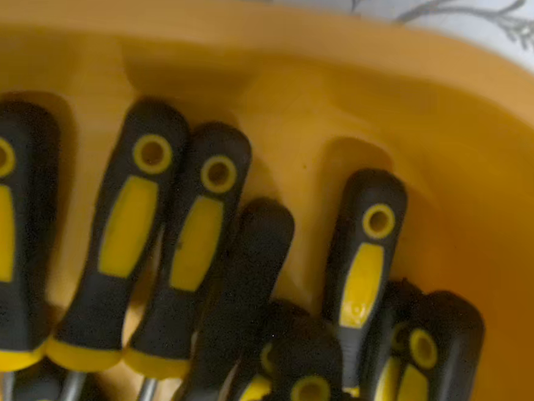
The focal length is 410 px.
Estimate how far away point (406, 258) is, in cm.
11.9
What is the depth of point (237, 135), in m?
0.10
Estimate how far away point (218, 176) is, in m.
0.10
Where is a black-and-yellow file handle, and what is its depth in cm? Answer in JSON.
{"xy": [14, 130], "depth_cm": 9.2}
